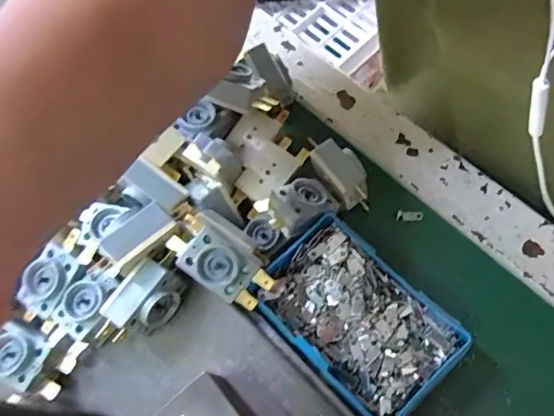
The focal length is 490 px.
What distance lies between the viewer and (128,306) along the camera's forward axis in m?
0.265

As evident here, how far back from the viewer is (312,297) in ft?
0.942

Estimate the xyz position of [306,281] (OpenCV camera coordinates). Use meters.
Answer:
(0.018, 0.044, 0.291)

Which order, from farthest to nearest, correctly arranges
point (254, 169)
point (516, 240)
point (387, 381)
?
point (254, 169)
point (516, 240)
point (387, 381)

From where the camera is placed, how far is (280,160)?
1.073ft

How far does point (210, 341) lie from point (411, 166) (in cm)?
16.9

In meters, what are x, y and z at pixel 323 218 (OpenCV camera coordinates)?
(0.029, 0.007, 0.297)

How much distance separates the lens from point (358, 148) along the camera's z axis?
0.338 meters

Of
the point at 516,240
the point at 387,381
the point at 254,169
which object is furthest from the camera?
the point at 254,169

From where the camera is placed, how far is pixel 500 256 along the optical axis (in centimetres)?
27.7

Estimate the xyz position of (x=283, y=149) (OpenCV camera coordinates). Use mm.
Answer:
(5, -37, 333)

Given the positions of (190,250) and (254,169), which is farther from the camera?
(254,169)

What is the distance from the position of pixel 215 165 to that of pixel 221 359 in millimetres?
114

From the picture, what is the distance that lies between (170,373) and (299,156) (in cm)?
16.0

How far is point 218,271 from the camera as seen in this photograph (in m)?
0.268

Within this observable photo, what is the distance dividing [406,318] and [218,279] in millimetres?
107

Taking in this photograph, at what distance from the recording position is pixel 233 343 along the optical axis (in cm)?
26.9

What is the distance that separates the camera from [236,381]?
0.849 ft

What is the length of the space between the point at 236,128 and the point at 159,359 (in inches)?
6.21

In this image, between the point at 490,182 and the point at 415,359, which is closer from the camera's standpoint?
the point at 415,359

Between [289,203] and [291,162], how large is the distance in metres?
0.039

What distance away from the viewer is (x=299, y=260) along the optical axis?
0.294 metres

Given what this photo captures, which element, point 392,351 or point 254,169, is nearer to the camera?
point 392,351
